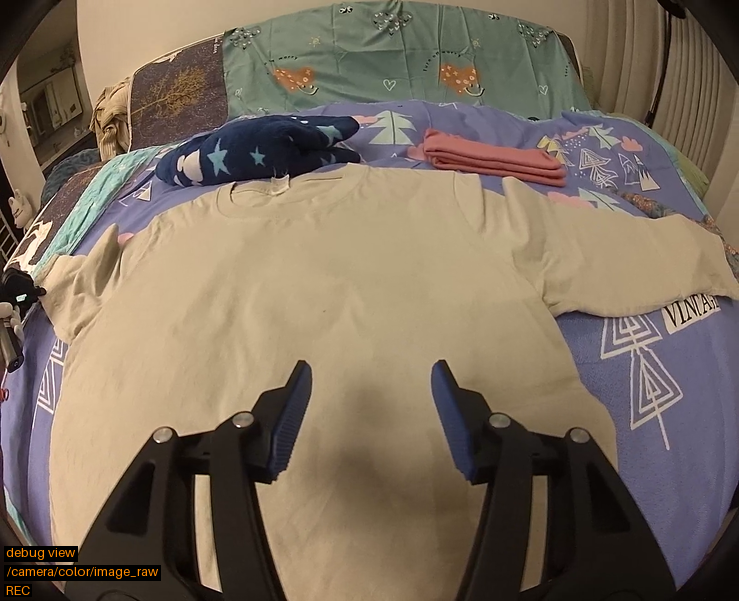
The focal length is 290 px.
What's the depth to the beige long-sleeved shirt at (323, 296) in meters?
0.197
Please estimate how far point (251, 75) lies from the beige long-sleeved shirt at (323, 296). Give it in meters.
1.063
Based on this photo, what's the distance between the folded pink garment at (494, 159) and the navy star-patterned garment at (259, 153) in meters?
0.298
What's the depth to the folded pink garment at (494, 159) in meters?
0.305
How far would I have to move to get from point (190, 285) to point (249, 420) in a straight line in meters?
0.191
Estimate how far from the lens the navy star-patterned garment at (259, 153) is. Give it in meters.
0.307
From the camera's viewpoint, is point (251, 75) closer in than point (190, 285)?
no
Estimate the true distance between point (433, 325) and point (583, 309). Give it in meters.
0.120
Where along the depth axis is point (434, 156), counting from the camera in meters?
0.323
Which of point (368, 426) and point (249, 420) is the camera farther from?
point (368, 426)
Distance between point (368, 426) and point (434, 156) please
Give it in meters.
0.317
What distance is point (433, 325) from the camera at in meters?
0.175
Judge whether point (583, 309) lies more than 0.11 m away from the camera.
yes
